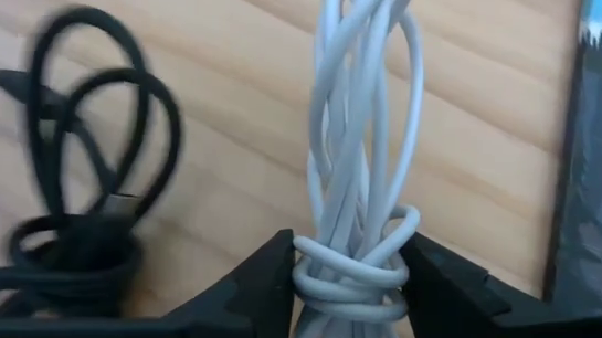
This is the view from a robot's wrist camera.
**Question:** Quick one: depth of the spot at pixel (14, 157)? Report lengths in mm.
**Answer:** 150 millimeters

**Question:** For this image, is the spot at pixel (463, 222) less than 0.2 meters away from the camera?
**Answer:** yes

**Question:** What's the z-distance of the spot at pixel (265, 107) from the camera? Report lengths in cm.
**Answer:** 16 centimeters

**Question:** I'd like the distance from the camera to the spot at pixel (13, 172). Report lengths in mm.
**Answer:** 148 millimeters

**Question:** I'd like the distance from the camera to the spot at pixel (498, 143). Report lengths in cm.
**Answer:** 16 centimeters

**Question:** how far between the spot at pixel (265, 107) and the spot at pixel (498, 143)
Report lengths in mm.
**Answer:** 106 millimeters

